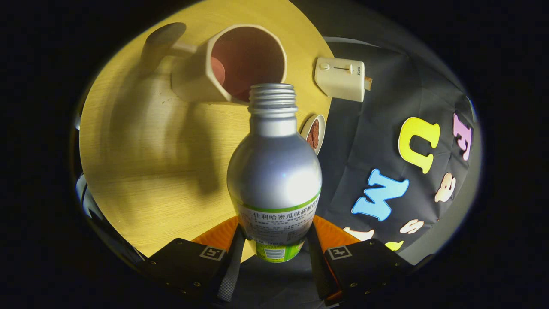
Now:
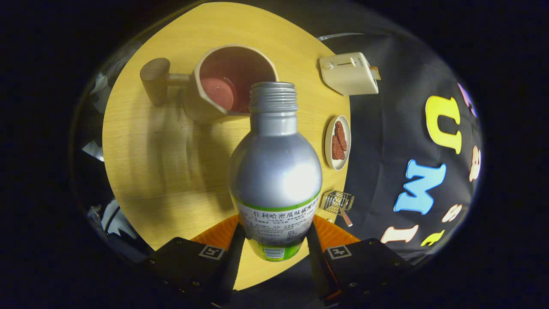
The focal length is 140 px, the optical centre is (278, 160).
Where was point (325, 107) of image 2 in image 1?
[307, 103]
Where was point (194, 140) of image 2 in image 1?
[175, 118]
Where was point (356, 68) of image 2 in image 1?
[352, 75]
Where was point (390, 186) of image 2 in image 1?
[351, 188]
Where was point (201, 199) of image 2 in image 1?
[172, 183]
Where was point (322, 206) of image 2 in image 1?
hidden
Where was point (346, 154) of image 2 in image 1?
[316, 151]
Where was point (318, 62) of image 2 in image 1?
[315, 61]
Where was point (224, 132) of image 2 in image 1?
[207, 113]
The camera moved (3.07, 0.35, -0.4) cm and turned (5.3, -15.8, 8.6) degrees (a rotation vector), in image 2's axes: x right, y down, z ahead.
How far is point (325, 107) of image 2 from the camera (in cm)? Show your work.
Match in image 1: (307, 103)
Lens distortion: too large to triangulate
Depth ≈ 41.5 cm
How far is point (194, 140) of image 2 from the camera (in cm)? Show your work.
Match in image 1: (175, 118)
Lens distortion: too large to triangulate
Depth ≈ 21.3 cm
